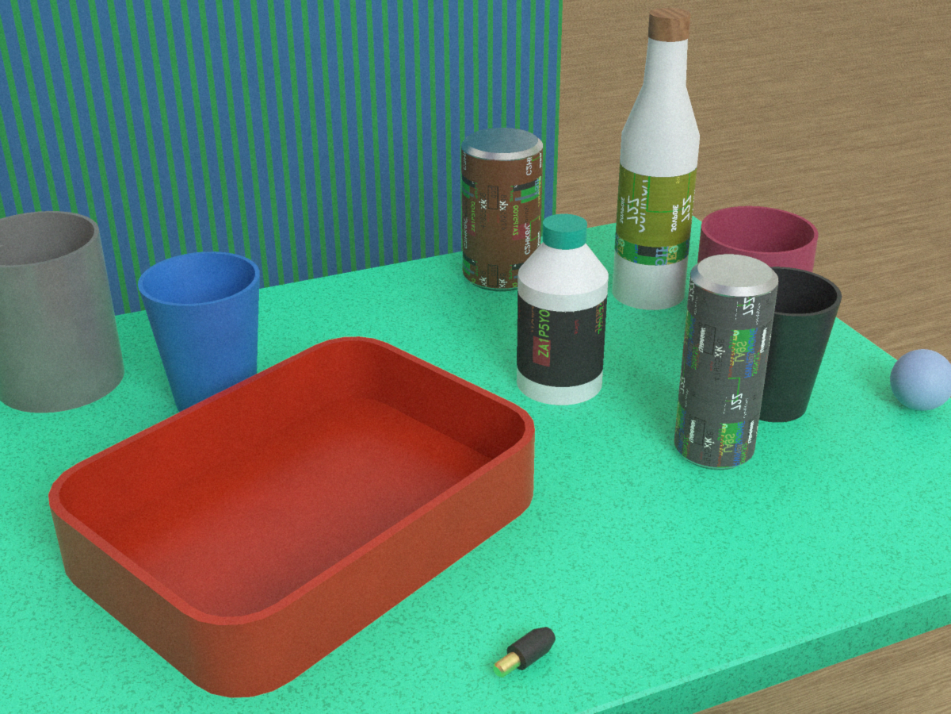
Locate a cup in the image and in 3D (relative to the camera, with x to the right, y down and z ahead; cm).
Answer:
[205, 331], at (-17.7, -1.7, 77.6)

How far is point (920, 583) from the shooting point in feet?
2.218

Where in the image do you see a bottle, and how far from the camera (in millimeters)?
[561, 316], 802 millimeters

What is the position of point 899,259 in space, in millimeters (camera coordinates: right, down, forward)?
(935, -216, 2603)

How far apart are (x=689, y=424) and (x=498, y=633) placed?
0.202m

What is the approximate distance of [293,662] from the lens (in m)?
0.610

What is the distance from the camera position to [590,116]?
341.5cm

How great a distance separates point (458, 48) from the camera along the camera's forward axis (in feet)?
4.210

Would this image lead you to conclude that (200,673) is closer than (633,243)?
Yes

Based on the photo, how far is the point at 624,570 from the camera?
68.7 cm

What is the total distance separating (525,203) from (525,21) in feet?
1.402

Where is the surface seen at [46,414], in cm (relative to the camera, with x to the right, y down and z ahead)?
(-30.2, 4.0, 83.2)

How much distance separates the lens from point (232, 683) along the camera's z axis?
600mm

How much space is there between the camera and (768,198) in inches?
113.92

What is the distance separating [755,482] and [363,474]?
0.253m

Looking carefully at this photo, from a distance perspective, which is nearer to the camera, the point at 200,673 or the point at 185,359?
the point at 200,673

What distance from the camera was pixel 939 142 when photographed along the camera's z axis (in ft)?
10.558

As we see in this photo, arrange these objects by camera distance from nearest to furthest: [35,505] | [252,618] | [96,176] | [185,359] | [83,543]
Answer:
[252,618], [83,543], [35,505], [185,359], [96,176]

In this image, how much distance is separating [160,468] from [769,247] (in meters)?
0.508
